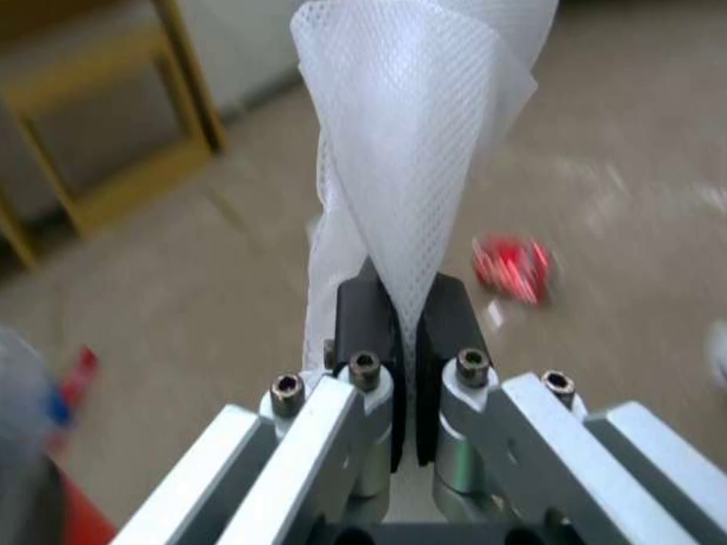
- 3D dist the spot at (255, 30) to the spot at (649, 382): 90.2 inches
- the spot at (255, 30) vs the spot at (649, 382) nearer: the spot at (649, 382)
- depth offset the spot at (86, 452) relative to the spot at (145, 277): -19.3 inches
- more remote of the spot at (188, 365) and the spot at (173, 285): the spot at (173, 285)
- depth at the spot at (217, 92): 85.8 inches
